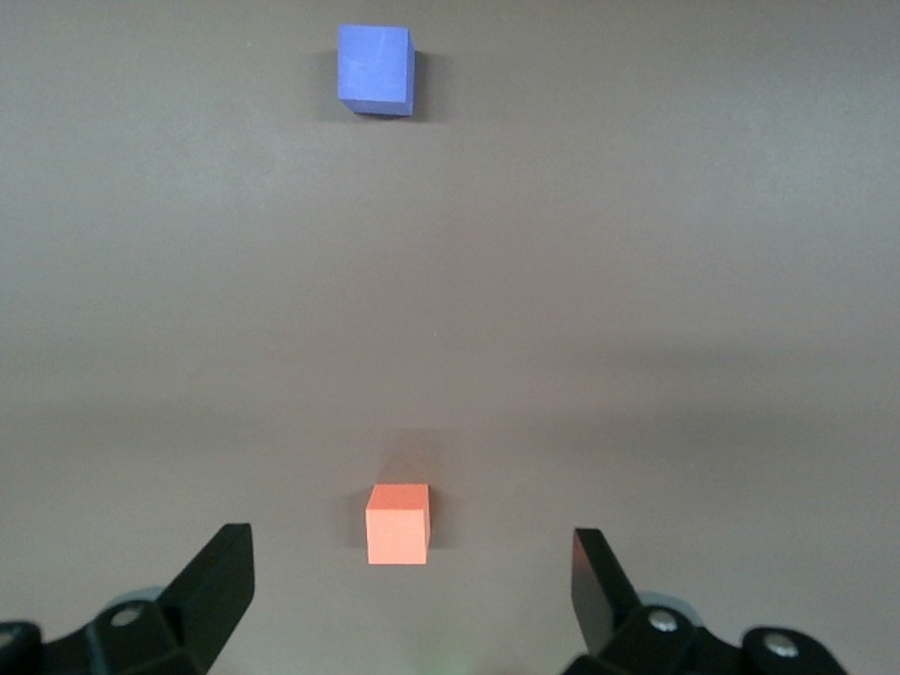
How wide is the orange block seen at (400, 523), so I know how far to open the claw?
Approximately 6.5 centimeters.
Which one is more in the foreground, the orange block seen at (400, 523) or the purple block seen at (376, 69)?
The purple block.
